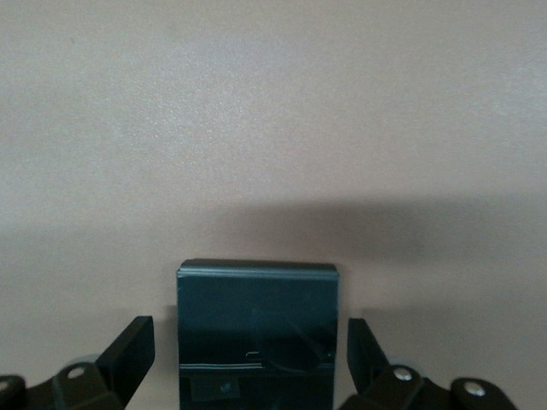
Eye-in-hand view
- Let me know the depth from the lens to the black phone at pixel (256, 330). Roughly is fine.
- It's roughly 6 inches from the lens.
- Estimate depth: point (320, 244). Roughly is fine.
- Around 6 inches.
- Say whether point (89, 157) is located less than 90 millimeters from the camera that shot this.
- Nope
